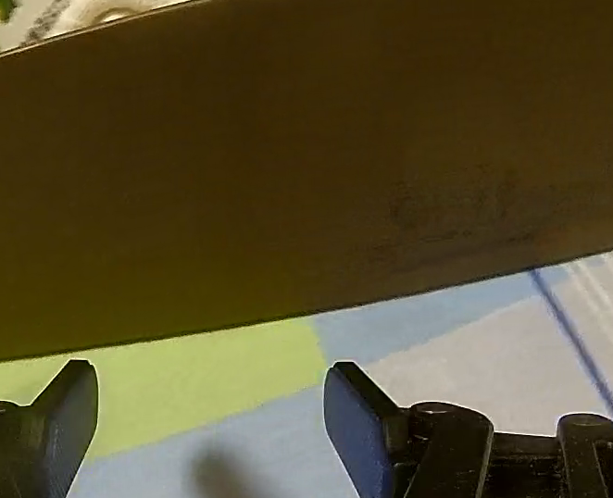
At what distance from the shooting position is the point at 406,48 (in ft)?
0.506

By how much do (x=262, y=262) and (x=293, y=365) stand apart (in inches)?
1.47

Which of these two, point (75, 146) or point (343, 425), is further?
point (75, 146)

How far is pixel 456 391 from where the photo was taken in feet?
0.678

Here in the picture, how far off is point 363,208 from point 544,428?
85 millimetres

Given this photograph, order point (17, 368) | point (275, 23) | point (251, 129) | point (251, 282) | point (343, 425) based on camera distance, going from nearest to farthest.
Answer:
1. point (343, 425)
2. point (275, 23)
3. point (251, 129)
4. point (251, 282)
5. point (17, 368)

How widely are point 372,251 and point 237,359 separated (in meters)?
0.057

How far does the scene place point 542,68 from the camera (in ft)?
0.535

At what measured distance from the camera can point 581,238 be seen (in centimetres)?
21.9

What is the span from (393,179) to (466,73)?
38mm

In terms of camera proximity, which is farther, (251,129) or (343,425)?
(251,129)

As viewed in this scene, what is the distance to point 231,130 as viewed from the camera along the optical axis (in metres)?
0.167

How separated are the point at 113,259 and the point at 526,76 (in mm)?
126

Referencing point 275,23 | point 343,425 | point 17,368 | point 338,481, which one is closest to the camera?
point 343,425

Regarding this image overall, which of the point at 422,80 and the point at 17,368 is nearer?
the point at 422,80

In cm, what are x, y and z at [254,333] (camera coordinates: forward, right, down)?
(23.1, -1.7, 2.8)

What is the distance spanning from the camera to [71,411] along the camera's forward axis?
4.35 inches

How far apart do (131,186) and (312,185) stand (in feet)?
0.157

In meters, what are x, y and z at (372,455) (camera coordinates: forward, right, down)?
(0.101, 0.010, 0.031)

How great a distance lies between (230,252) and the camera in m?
0.202

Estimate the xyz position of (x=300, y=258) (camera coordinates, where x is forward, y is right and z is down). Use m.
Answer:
(0.208, -0.002, 0.003)

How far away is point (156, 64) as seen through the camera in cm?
14.9

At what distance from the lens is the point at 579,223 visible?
21.3 centimetres
